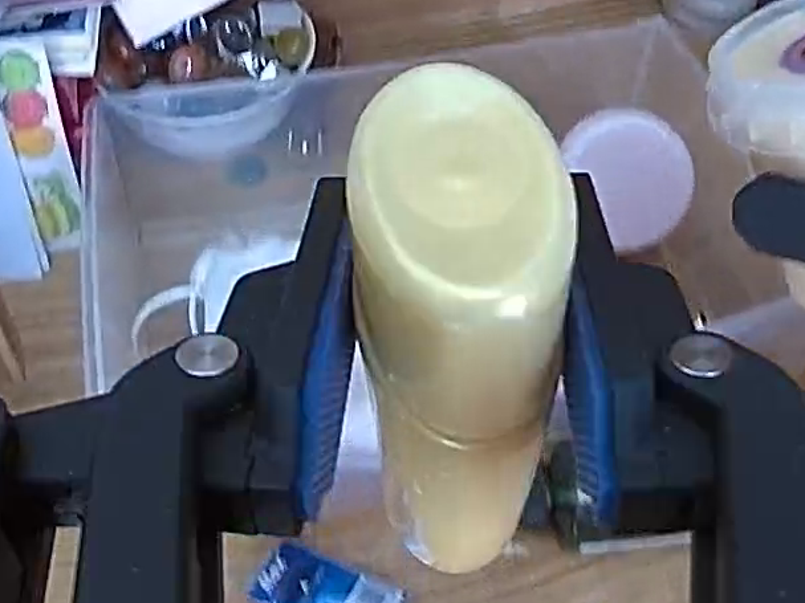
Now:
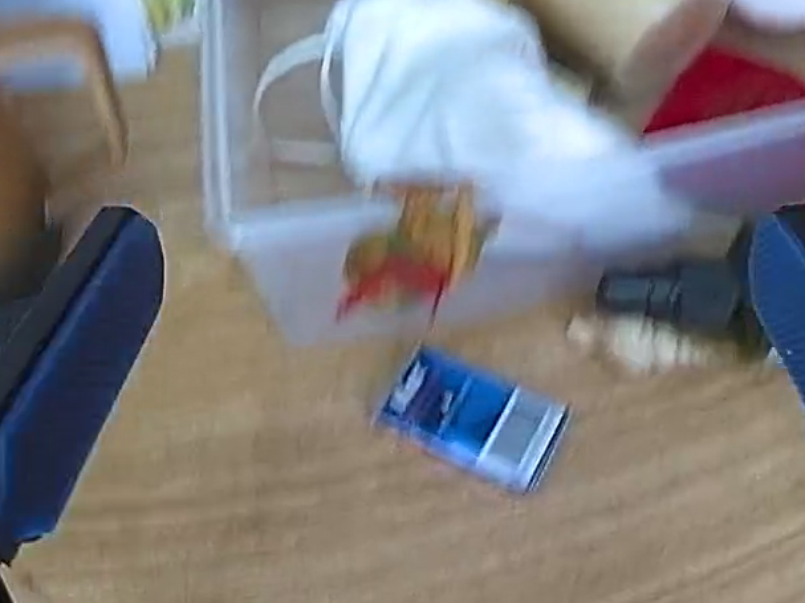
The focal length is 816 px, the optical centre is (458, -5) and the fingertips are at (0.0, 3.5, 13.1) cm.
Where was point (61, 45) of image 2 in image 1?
out of view
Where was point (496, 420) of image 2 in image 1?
[346, 600]
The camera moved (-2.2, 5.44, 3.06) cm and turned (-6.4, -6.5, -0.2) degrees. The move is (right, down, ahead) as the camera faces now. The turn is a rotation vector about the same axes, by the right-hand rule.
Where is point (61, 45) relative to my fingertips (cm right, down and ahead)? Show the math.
Match in image 1: out of view, so can't triangulate
Estimated depth ≈ 19.0 cm
Right of the camera ≈ -10.1 cm
Down from the camera ≈ 1.3 cm
From the fingertips = (right, down, depth) - fingertips = (-10.1, 1.3, 19.0) - (0.0, 3.5, 13.1) = (-10.1, -2.2, 5.9) cm
Would closing now pinch that exact spot? no
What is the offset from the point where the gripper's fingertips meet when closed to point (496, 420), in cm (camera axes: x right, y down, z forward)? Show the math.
Match in image 1: (346, 600)
Lens distortion: too large to triangulate
Estimated depth ≈ 19.8 cm
Right of the camera ≈ 1.0 cm
Down from the camera ≈ 11.4 cm
From the fingertips = (right, down, depth) - fingertips = (1.0, 11.4, 19.8) - (0.0, 3.5, 13.1) = (1.0, 7.9, 6.7) cm
Would closing now pinch that exact spot? no
